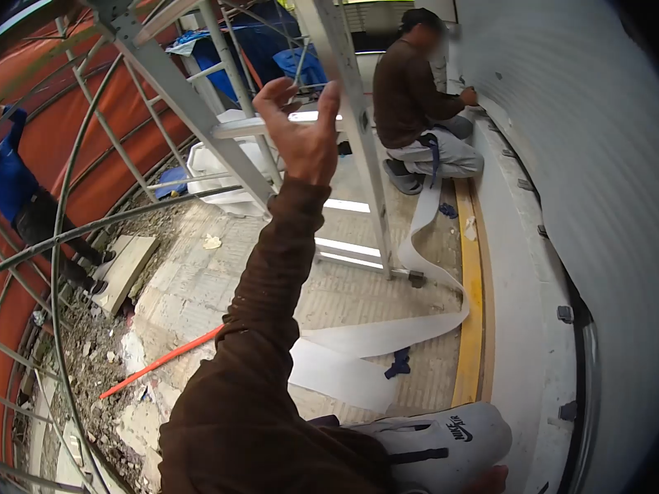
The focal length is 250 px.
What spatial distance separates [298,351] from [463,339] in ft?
1.994

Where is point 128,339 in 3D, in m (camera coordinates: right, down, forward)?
(-1.153, 0.529, 1.041)

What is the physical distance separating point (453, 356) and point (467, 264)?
414 millimetres

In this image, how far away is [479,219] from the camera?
1126 mm

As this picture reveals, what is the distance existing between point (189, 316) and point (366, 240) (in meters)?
0.912

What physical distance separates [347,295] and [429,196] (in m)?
0.720

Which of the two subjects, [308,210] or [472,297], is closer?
[308,210]

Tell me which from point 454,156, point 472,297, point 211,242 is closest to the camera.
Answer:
point 472,297

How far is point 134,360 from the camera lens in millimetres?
942

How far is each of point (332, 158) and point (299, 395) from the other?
798mm

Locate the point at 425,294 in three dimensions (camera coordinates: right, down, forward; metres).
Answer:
(0.380, 0.183, 0.940)

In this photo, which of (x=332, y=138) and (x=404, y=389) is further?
(x=404, y=389)

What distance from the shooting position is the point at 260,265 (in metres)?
0.309

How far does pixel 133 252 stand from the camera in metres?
1.420

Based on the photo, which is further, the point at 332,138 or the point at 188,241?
the point at 188,241

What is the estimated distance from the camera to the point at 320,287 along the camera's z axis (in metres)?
1.043

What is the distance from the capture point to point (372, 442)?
369 millimetres

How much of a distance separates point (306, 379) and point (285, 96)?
826mm

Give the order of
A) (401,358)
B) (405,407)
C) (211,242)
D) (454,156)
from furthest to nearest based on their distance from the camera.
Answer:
(211,242) → (454,156) → (401,358) → (405,407)

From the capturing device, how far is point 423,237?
1.138 meters

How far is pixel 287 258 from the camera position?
307mm

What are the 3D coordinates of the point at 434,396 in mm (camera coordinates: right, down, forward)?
(360, 492, 685)

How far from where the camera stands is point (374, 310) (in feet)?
3.100
